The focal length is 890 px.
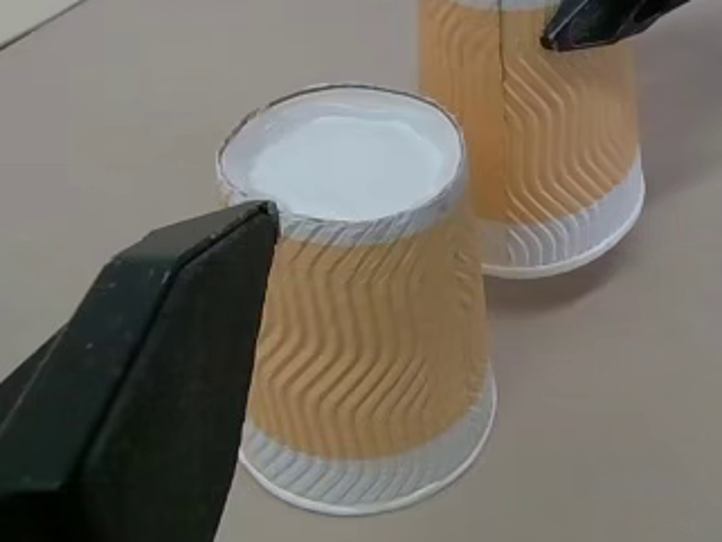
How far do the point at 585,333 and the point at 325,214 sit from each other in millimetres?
112

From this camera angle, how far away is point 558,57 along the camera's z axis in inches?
8.48

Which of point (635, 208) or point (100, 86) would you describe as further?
point (100, 86)

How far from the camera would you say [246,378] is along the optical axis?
0.320 feet

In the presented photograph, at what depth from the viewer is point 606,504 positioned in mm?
223

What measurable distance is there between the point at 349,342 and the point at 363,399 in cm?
1.7

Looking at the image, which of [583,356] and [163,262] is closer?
[163,262]

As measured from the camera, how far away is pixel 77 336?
7.4 centimetres

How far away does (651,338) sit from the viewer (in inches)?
10.19

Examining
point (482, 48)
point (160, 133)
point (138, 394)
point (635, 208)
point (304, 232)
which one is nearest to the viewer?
point (138, 394)

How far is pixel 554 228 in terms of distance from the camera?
9.83 inches

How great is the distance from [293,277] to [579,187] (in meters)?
0.096

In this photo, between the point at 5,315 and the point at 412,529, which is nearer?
the point at 412,529

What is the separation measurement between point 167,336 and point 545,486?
173mm

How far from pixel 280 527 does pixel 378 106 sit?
104mm

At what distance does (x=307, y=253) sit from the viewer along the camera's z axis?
0.599ft

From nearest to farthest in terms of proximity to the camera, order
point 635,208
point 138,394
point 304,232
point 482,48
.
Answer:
1. point 138,394
2. point 304,232
3. point 482,48
4. point 635,208

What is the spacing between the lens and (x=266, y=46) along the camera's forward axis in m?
0.397

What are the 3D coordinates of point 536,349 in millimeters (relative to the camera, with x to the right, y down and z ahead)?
(51, 23, 260)

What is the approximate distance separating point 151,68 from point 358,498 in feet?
0.759

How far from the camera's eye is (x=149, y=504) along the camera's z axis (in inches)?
2.87

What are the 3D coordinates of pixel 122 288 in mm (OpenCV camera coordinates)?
(-19, 1, 78)

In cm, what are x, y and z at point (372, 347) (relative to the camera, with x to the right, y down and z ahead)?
(0.3, 1.6, 19.7)
